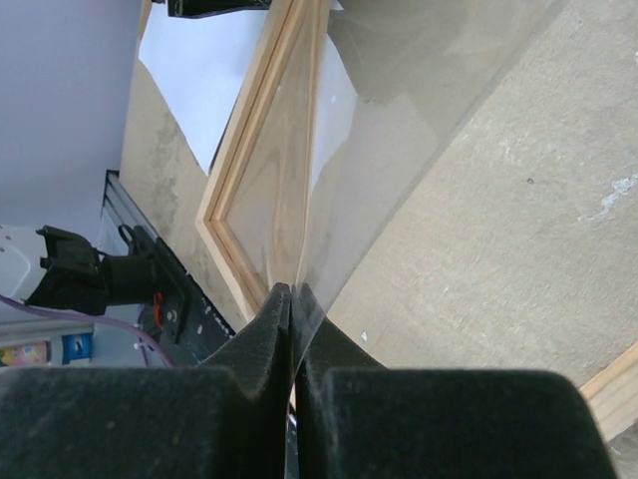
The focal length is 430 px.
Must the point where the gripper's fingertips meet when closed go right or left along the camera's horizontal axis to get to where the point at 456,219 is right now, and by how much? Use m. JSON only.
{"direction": "right", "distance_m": 0.083}

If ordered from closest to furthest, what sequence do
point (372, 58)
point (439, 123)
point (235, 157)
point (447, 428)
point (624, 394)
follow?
point (447, 428), point (624, 394), point (439, 123), point (372, 58), point (235, 157)

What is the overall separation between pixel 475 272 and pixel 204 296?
315mm

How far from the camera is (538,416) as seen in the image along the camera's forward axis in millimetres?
32

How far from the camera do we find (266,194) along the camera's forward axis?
1.217 ft

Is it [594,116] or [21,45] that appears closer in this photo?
[594,116]

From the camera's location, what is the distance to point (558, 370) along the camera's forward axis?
196 mm

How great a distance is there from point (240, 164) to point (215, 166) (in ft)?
0.08

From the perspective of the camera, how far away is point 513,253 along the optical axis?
21.2 cm

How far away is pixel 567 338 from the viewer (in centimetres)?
19.4

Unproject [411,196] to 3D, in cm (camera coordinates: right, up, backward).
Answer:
(5.4, 2.5, -25.8)

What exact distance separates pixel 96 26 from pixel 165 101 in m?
0.21

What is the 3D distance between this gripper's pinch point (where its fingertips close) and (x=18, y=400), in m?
0.12

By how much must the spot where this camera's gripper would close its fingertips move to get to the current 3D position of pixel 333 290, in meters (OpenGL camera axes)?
(0.019, -0.018, -0.155)

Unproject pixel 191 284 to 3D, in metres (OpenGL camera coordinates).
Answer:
(-0.145, -0.051, -0.484)

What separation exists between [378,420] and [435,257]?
22.2 cm

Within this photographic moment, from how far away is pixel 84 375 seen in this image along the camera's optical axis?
0.03m

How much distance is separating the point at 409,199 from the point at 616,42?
11.7 centimetres

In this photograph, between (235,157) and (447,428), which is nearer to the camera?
(447,428)

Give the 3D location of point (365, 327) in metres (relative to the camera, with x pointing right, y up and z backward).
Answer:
(0.030, -0.058, -0.285)

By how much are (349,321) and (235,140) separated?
193 millimetres

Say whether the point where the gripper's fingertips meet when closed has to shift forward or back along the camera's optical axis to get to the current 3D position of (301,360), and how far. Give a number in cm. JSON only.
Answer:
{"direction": "back", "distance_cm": 6.7}

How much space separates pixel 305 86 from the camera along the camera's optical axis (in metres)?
0.33

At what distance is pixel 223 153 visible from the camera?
391mm

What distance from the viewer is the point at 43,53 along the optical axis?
0.61 m

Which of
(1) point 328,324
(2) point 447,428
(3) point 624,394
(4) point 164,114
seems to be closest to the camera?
(2) point 447,428
